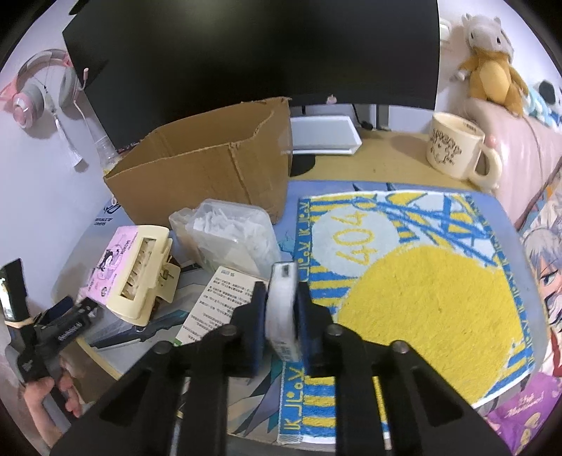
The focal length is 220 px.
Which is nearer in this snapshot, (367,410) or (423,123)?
(367,410)

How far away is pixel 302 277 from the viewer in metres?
0.190

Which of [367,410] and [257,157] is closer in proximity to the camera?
[367,410]

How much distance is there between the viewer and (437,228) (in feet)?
0.638

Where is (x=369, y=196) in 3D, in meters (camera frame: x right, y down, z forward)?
(0.109, -0.045, 0.245)

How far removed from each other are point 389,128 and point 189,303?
1.606ft

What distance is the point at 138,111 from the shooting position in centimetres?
28.2

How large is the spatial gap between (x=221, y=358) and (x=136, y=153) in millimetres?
338

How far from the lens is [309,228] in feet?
0.747

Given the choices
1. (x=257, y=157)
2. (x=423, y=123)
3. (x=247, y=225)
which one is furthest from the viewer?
(x=423, y=123)

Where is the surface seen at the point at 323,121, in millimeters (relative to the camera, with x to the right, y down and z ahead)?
(65, -168, 291)

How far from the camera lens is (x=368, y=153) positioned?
324mm

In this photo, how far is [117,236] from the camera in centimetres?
21.8

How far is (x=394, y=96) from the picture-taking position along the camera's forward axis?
0.234m

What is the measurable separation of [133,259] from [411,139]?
495mm

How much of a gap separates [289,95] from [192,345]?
31.1 cm

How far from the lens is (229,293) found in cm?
14.1

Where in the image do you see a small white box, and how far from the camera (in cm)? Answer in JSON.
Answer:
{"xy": [281, 309], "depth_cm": 10.5}
